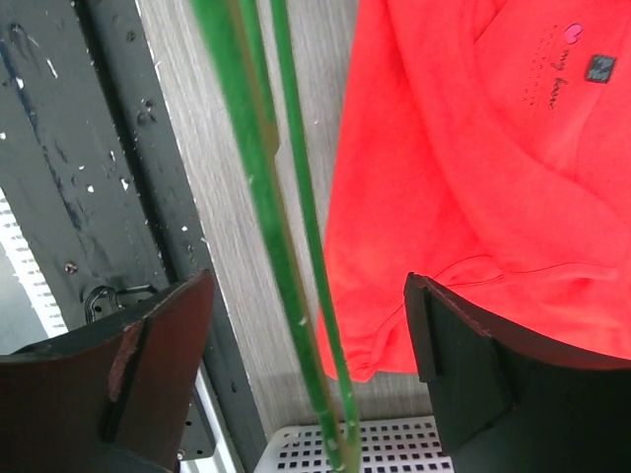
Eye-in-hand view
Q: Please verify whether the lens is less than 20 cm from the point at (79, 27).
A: no
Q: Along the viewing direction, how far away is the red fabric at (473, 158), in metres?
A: 0.274 m
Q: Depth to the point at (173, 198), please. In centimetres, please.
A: 32.7 cm
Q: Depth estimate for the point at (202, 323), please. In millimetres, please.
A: 134 mm
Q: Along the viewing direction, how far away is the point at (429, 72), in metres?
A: 0.258 m
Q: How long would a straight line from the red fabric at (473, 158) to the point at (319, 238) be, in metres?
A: 0.130 m
